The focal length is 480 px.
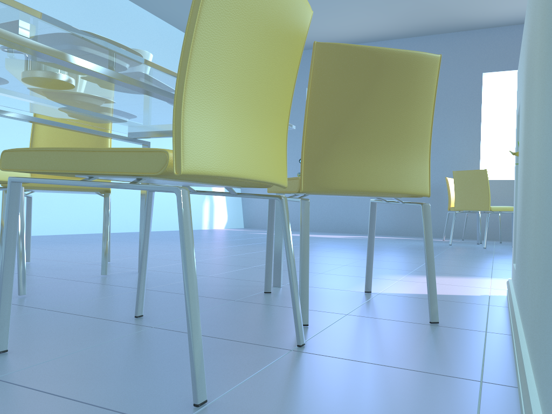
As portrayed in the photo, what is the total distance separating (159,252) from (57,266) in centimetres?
81

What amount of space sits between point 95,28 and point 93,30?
38 mm

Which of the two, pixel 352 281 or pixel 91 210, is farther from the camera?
pixel 91 210

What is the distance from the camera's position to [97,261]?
7.79 feet

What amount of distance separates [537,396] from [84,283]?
58.6 inches

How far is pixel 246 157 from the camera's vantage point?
2.73ft

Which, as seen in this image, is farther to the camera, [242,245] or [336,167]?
[242,245]

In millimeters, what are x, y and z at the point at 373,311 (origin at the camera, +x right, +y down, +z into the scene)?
(280, 300, 1369)

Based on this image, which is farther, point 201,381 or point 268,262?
point 268,262

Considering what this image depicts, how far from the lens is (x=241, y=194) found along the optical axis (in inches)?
41.5

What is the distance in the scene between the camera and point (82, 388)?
0.73 meters

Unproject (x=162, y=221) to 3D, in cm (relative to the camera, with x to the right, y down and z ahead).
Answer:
(-129, 16, 542)

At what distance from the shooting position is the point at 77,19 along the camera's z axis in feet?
14.7

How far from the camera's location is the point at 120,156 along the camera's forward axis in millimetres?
754

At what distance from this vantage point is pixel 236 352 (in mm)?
943

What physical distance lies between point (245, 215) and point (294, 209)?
0.78 m

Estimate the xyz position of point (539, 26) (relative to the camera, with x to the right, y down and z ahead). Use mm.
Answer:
(413, -283, 749)

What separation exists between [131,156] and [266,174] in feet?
0.85

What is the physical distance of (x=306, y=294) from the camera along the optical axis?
118cm

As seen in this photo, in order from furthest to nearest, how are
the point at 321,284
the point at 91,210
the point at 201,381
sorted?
the point at 91,210
the point at 321,284
the point at 201,381

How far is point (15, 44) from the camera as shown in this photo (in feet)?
2.54

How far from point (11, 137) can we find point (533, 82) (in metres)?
3.95

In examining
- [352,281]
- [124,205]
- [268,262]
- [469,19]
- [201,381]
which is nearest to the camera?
[201,381]
